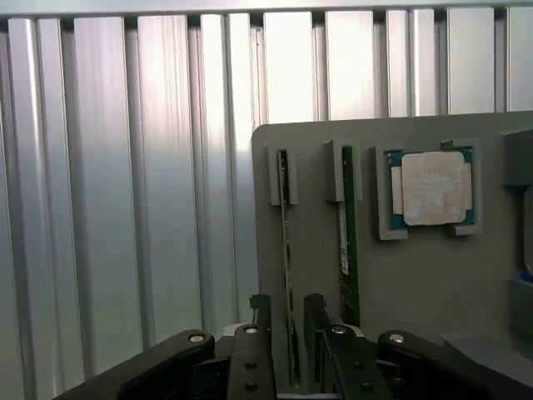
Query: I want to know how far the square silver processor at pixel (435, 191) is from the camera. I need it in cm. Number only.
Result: 19.4
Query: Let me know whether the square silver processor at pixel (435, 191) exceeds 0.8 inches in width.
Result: yep
